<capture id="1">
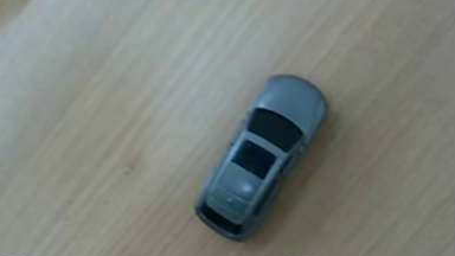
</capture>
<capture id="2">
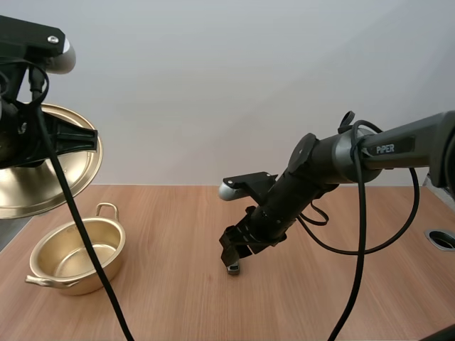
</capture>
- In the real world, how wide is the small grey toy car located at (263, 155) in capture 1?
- Just about 2.4 centimeters.
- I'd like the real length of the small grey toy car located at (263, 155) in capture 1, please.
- Looks like 6.7 centimeters.
